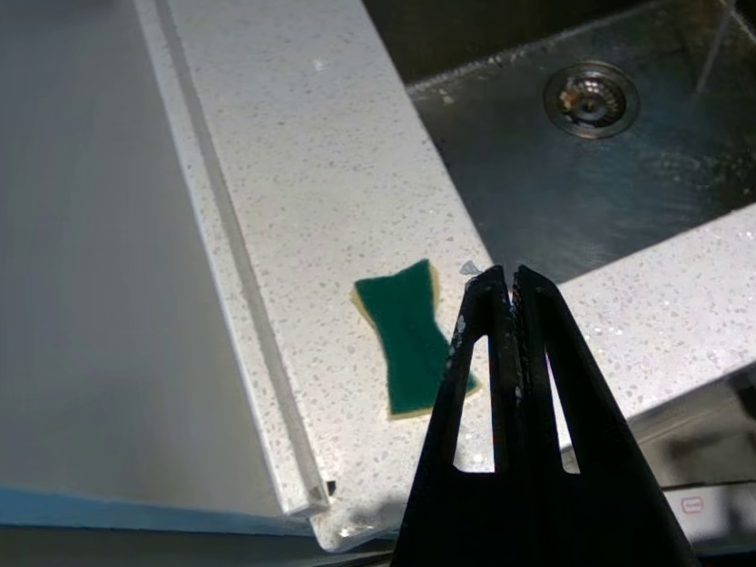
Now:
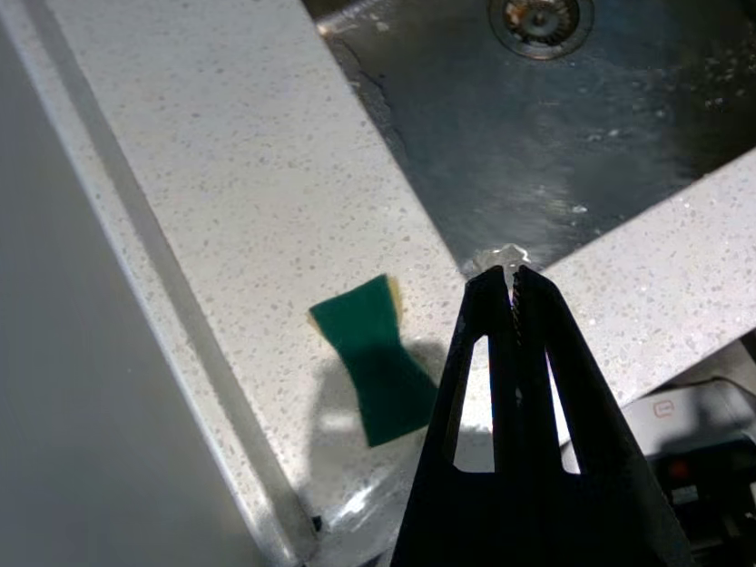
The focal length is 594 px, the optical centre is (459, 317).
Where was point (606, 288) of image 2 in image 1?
[633, 300]
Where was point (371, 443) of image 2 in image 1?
[394, 416]
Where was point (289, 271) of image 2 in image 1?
[341, 256]
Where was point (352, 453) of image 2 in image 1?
[374, 424]
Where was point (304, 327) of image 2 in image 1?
[347, 304]
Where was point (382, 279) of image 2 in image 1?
[424, 264]
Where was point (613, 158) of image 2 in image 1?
[649, 228]
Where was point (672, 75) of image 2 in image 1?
[708, 160]
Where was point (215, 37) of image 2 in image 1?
[307, 66]
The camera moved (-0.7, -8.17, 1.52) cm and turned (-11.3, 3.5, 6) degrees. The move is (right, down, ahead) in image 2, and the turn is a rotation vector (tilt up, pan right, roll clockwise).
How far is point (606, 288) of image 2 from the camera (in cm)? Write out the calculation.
Match in image 1: (633, 300)
Lens distortion: small
Without the rotation = (633, 300) rotated by (11.3, -3.5, -6) degrees = (590, 165)
Shift in y = 165 - 288 = -123 px
Pixels from centre = 165 - 317 = -152 px
Depth = (focal length * move down - pixels from centre * move ahead) / shift = (594 * (-8.17) - (-152) * 1.52) / (-123) = (-4852.98 - (-231.04)) / (-123) = -4621.94 / (-123) = 37.6 cm
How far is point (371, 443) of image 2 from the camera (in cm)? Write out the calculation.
Match in image 1: (394, 416)
Lens distortion: small
Without the rotation = (394, 416) rotated by (11.3, -3.5, -6) degrees = (363, 307)
Shift in y = 307 - 443 = -136 px
Pixels from centre = 307 - 317 = -10 px
Depth = (focal length * move down - pixels from centre * move ahead) / shift = (594 * (-8.17) - (-10) * 1.52) / (-136) = (-4852.98 - (-15.2)) / (-136) = -4837.78 / (-136) = 35.6 cm
